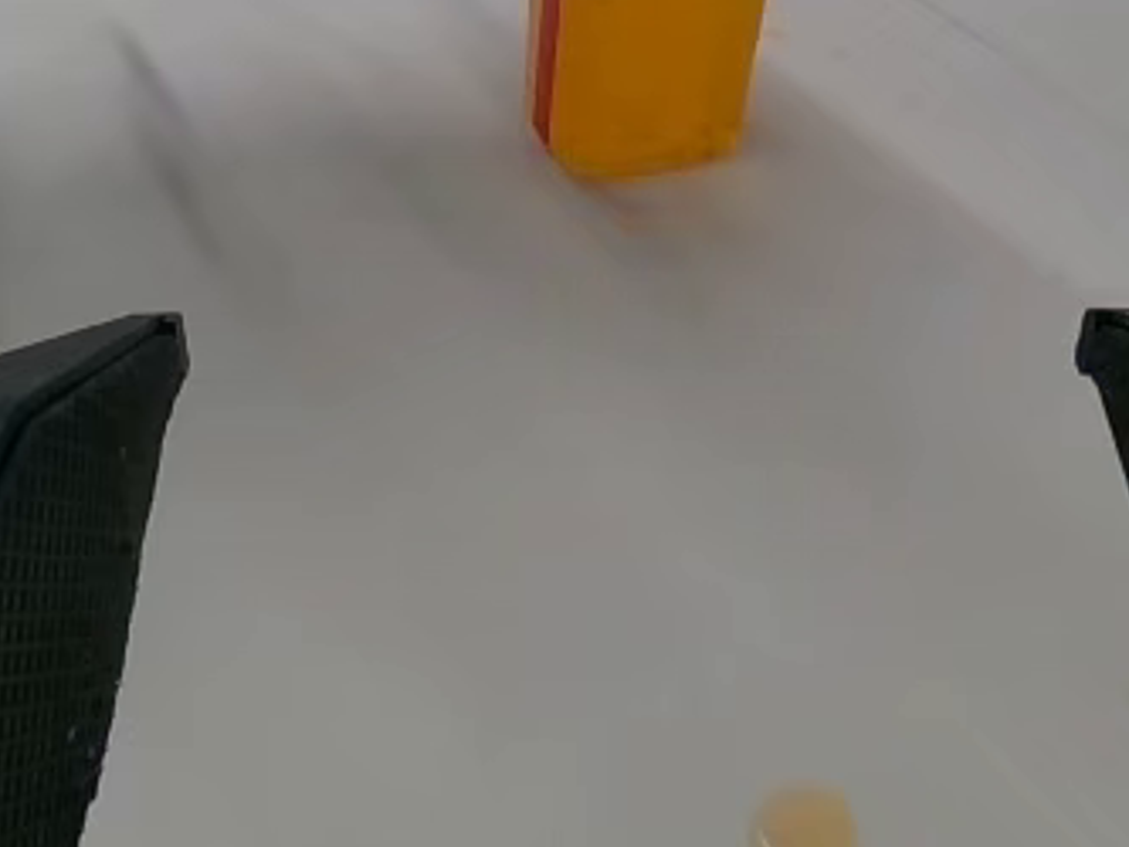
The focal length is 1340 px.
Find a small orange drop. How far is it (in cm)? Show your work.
Location: (805, 841)
Endpoints: (754, 845), (852, 845)
Apparent size = 852 − 754 = 98 px
Actual size ≈ 1.5 cm
Depth = focal length × actual size ÷ apparent size = 1340 × 1.5 ÷ 98 = 20.5 cm
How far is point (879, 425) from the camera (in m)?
0.277
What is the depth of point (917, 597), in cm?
23.9
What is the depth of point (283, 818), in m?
0.200
